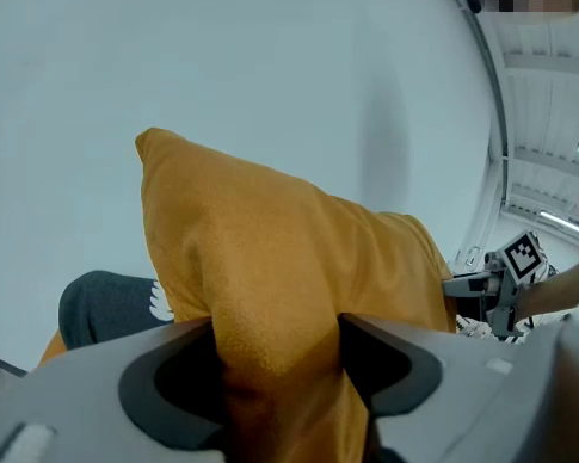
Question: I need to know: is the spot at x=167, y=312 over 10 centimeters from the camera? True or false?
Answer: true

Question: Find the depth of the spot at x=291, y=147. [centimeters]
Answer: 36.5 centimeters

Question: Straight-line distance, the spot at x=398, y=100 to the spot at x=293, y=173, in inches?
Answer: 17.5 inches

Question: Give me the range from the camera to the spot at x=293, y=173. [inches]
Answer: 15.2 inches

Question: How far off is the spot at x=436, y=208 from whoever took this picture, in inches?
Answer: 29.7 inches

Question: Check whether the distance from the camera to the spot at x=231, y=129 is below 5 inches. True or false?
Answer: false

